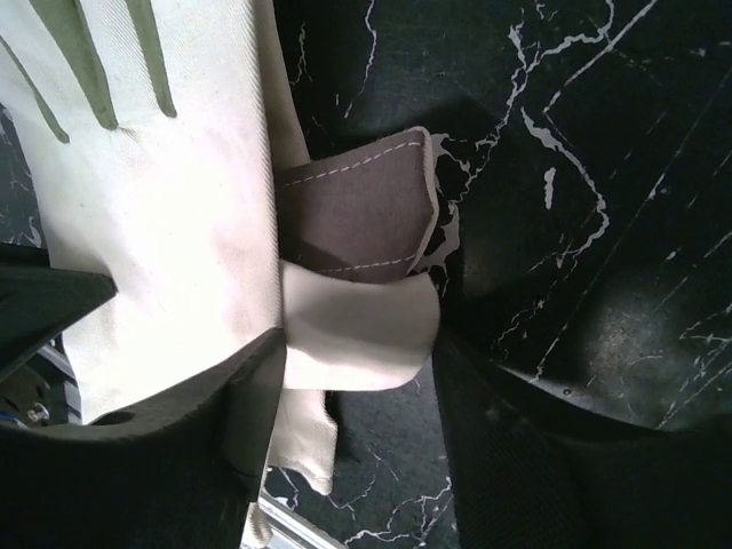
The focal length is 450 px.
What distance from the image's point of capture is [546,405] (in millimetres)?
83

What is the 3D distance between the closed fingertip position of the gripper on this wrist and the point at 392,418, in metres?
0.046

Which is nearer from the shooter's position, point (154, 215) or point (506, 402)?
point (506, 402)

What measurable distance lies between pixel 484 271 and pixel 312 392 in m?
0.082

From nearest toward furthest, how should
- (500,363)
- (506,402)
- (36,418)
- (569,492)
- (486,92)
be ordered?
(569,492) → (506,402) → (486,92) → (500,363) → (36,418)

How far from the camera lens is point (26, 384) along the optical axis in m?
0.292

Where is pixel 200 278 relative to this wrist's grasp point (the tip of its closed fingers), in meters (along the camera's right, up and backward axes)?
(-0.059, 0.020, -0.017)

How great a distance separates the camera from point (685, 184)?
10.6 centimetres

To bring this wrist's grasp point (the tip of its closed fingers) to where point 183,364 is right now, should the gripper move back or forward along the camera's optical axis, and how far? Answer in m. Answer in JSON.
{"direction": "forward", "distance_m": 0.046}

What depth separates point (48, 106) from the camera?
164 mm

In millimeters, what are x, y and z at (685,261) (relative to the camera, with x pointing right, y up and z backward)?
(81, 5, -113)

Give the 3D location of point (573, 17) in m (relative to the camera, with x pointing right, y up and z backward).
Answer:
(0.048, 0.061, -0.103)

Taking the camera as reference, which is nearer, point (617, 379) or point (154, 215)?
point (617, 379)

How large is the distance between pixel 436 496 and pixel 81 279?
6.97 inches

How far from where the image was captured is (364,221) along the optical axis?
13.0cm

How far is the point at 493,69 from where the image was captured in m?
0.115

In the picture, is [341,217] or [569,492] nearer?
[569,492]

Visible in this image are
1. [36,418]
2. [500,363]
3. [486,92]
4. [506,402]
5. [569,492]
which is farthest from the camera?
[36,418]

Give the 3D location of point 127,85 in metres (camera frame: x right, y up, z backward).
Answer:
(-0.076, 0.062, -0.141)

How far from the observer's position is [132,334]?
0.207m

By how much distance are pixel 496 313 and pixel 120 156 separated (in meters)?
0.142

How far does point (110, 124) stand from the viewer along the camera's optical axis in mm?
154

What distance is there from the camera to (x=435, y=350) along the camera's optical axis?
0.488ft

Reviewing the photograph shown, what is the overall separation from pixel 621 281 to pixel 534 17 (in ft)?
0.234

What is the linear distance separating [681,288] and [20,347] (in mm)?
236

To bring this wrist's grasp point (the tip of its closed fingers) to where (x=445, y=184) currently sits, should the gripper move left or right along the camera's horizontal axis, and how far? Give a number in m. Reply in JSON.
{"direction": "right", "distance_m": 0.026}
